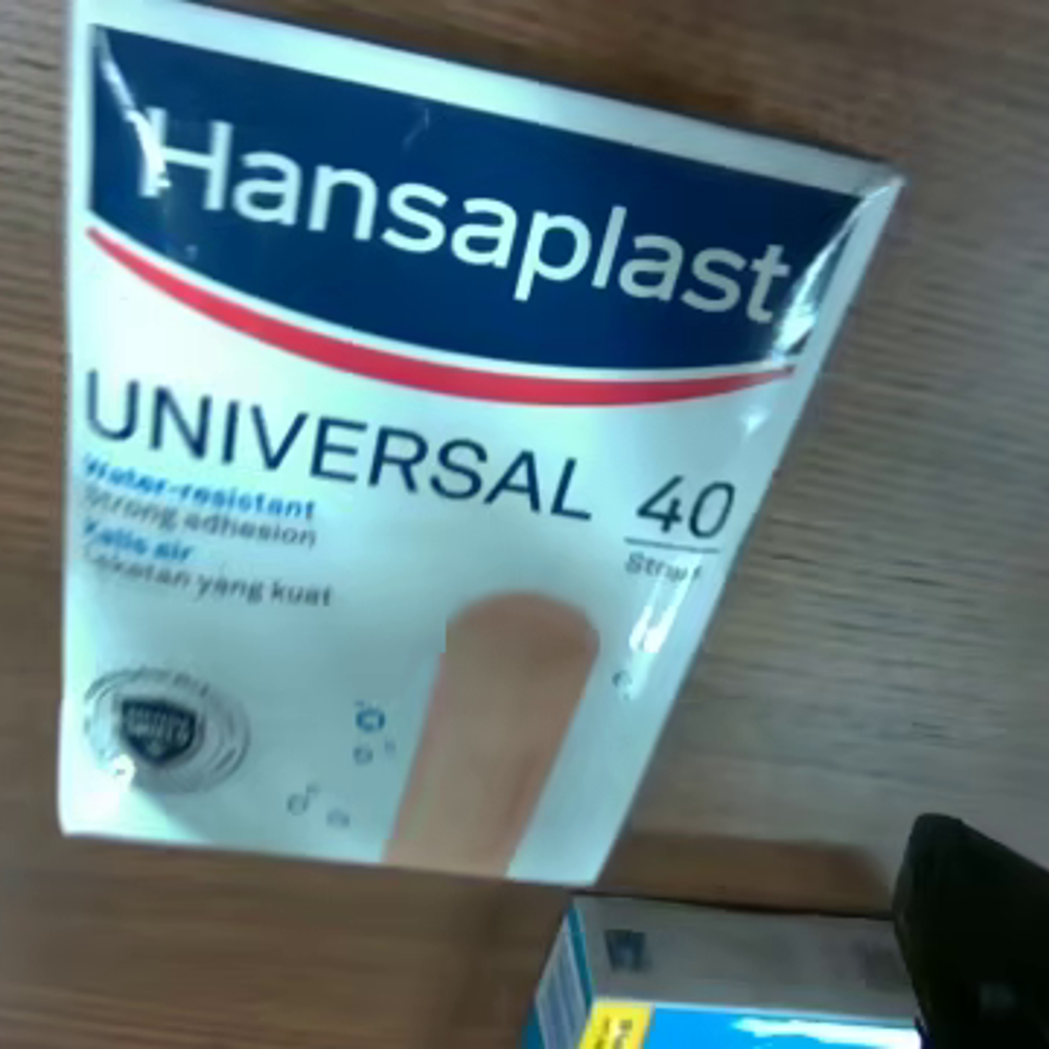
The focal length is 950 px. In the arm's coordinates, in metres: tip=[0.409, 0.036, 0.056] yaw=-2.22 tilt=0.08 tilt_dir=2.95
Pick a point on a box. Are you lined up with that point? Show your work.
Box: at (668, 974)
Going straight down, the gripper lands at: (432, 673)
Offset right in the image: about 0.049 m
Offset up in the image: about -0.097 m
Image right, in the arm's axes = (cos(yaw), sin(yaw)) = (cos(-2.22), sin(-2.22)) = (-0.605, -0.797)
Image up, in the arm's axes = (-sin(yaw), cos(yaw)) = (0.797, -0.605)
Move = offset right * image right + offset up * image up = 0.049 * (-0.605, -0.797) + (-0.097) * (0.797, -0.605) = (-0.107, 0.020) m
Target = tip + move = (0.409, 0.036) + (-0.107, 0.020) = (0.302, 0.056) m
Length of the move = sqrt((-0.107)^2 + 0.020^2) = 0.109 m
Lined up (within 0.02 m)? 0.109 >= 0.02, so no
